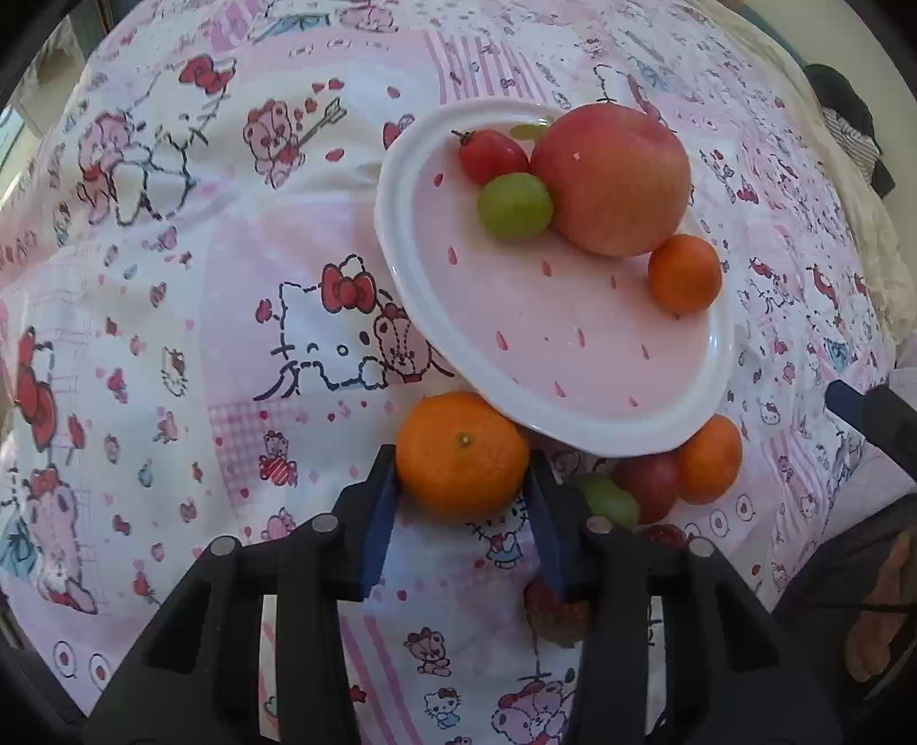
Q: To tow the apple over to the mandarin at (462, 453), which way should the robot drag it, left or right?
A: left
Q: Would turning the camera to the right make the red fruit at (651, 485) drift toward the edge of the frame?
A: no
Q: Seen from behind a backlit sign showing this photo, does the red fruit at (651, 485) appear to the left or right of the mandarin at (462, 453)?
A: left
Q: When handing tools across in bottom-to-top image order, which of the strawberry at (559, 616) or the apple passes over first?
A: the strawberry
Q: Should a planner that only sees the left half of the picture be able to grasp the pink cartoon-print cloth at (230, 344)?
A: yes
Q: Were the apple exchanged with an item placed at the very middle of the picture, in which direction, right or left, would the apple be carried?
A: left
